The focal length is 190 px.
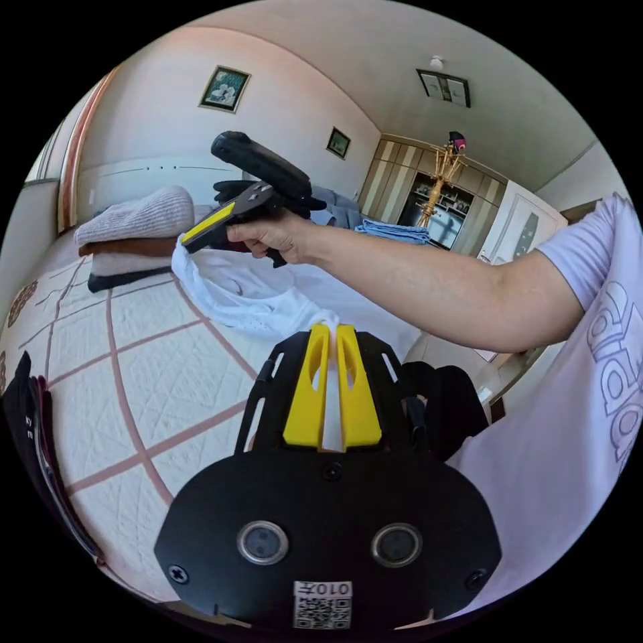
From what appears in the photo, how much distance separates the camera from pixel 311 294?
22.19 inches

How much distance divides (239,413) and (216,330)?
18.6cm

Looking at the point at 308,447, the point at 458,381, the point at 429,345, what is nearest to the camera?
the point at 308,447

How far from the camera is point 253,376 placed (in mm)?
293

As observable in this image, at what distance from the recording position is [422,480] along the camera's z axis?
0.134 feet

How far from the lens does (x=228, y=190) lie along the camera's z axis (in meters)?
0.456

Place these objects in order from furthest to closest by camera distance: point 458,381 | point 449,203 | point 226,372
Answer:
point 449,203 > point 458,381 > point 226,372

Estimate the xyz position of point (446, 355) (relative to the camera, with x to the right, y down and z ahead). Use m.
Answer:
(1.371, 0.305, 1.818)

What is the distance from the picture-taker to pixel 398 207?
3351 mm

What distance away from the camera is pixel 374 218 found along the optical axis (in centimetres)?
376.5

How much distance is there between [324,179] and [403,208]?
1813mm

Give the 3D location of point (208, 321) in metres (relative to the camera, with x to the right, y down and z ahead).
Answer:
(-0.246, -0.014, 0.360)

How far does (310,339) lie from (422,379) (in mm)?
469

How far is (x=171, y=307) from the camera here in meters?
0.354

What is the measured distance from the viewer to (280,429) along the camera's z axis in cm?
6.5

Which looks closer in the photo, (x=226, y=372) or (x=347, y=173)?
(x=226, y=372)

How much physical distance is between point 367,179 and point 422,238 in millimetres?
3809

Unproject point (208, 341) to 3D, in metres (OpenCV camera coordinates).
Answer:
(-0.217, 0.025, 0.318)

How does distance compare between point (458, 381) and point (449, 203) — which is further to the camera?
point (449, 203)

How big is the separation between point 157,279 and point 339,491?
0.644m

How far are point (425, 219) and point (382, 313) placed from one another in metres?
1.643

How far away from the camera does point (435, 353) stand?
5.791ft
